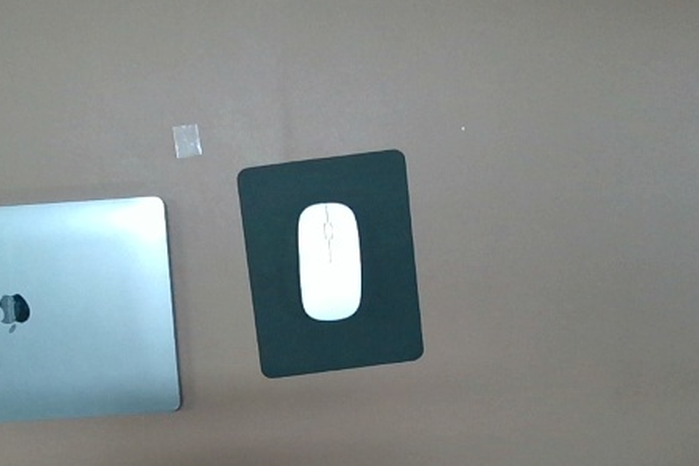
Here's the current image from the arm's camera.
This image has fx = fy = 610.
Which side of the silver laptop do I nudge, right or left, so it ends up closer to the middle of the image?
left
A horizontal line sweeps down the photo from the top edge. Which of the silver laptop or the white mouse does it touch first?
the white mouse
If you were moving the silver laptop instead, would you move it right or left, as the camera sees it, to put it dead centre?
right
